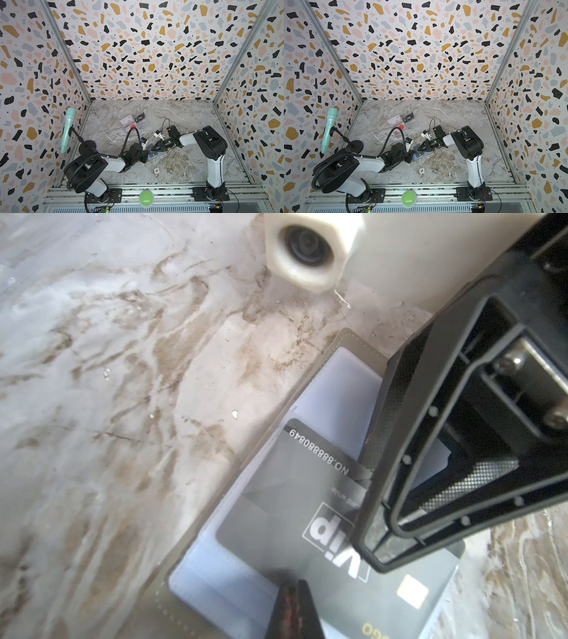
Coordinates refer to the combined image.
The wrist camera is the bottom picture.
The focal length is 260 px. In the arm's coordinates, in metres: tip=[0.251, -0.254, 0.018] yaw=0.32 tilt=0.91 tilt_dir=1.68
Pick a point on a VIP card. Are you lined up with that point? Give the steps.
VIP card: pixel (289, 511)
Going straight down, the gripper lands at: (287, 594)
Error right in the image ≈ -0.003 m
Error up in the image ≈ 0.027 m
Image right, in the arm's axes = (cos(yaw), sin(yaw)) = (cos(0.32), sin(0.32)) = (0.949, 0.315)
Image up, in the arm's axes = (-sin(yaw), cos(yaw)) = (-0.315, 0.949)
Move = error right × image right + error up × image up = -0.003 × (0.949, 0.315) + 0.027 × (-0.315, 0.949) = (-0.011, 0.025) m
Goal = tip + move = (0.251, -0.254) + (-0.011, 0.025) = (0.240, -0.229) m
Distance to move = √((-0.011)² + 0.025²) = 0.027 m
Lined up (within 0.02 m)? 0.027 ≥ 0.02, so no
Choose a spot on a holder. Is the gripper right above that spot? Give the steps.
Holder: pixel (208, 591)
Going straight down, the gripper lands at: (287, 594)
Error right in the image ≈ -0.030 m
Error up in the image ≈ 0.002 m
Image right, in the arm's axes = (cos(yaw), sin(yaw)) = (cos(0.32), sin(0.32)) = (0.949, 0.315)
Image up, in the arm's axes = (-sin(yaw), cos(yaw)) = (-0.315, 0.949)
Move = error right × image right + error up × image up = -0.030 × (0.949, 0.315) + 0.002 × (-0.315, 0.949) = (-0.029, -0.008) m
Goal = tip + move = (0.251, -0.254) + (-0.029, -0.008) = (0.222, -0.262) m
Distance to move = √((-0.029)² + (-0.008)²) = 0.030 m
Lined up (within 0.02 m)? 0.030 ≥ 0.02, so no
